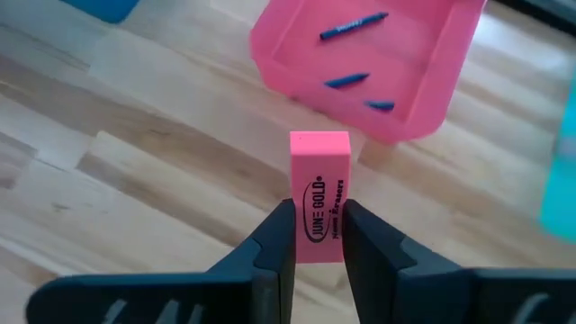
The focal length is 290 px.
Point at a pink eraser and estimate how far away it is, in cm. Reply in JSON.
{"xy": [320, 151], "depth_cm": 9.6}
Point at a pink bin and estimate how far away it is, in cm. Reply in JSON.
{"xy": [409, 49], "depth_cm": 34.4}
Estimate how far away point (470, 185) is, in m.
0.317
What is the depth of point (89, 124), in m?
0.295
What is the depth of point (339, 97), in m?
0.324
